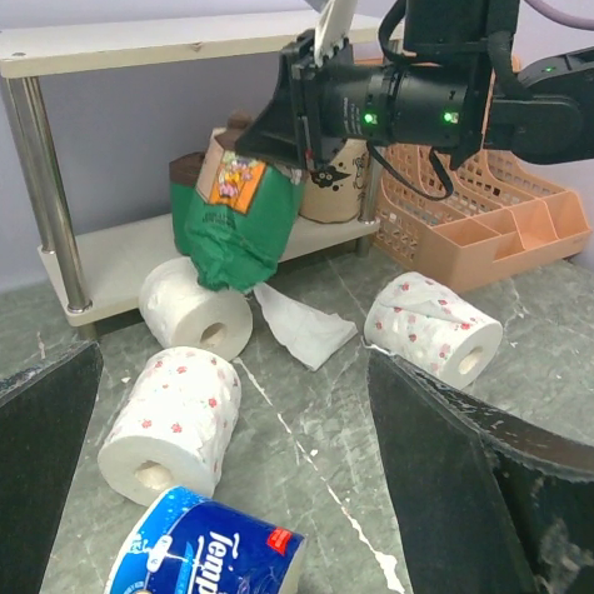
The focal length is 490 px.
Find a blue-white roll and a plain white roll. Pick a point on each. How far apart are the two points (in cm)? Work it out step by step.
Blue-white roll: at (193, 544), depth ≈ 33.2 cm
Plain white roll: at (184, 313), depth ≈ 54.4 cm
Offset in the image plane ≈ 15.5 cm
Depth offset = 54.4 - 33.2 = 21.2 cm
Distance = √(offset in the image plane² + depth offset²) = √(15.5² + 21.2²) = 26.3 cm
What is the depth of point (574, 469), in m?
0.060
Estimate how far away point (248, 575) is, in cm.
31.6
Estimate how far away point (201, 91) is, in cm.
74.6
